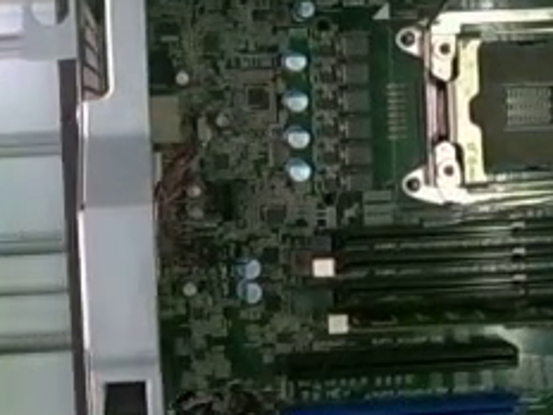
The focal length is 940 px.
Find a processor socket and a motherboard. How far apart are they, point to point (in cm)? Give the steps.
Processor socket: at (535, 89), depth: about 36.0 cm
Motherboard: at (518, 165), depth: about 36.1 cm
Difference in the image plane: about 3.0 cm
Depth difference = 36.1 - 36.0 = 0.1 cm
Total distance = sqrt(difference in the image plane^2 + depth difference^2) = sqrt(3.0^2 + 0.1^2) = 3.0 cm
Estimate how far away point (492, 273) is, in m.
0.363
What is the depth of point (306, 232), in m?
0.362
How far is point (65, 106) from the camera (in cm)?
35.5
